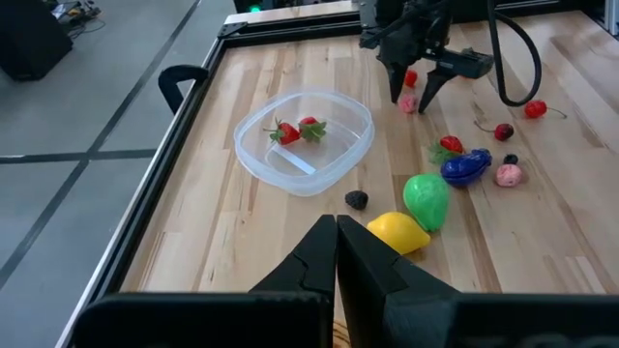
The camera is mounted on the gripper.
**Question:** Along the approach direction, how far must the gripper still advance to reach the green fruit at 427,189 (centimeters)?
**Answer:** 21.1 centimeters.

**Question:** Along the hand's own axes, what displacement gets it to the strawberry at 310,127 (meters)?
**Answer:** 0.013 meters left, 0.035 meters down, 0.375 meters forward.

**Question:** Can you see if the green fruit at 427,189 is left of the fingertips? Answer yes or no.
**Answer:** No.

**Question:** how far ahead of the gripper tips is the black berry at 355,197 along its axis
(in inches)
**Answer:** 10.0 inches.

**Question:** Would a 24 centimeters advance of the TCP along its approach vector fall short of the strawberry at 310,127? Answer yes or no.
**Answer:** Yes.

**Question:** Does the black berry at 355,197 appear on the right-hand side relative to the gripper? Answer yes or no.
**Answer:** Yes.

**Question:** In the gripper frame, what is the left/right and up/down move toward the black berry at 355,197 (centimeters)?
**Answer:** 4.2 centimeters right, 9.8 centimeters down.

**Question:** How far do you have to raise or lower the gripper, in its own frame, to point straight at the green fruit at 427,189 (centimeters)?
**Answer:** 7.0 centimeters down.

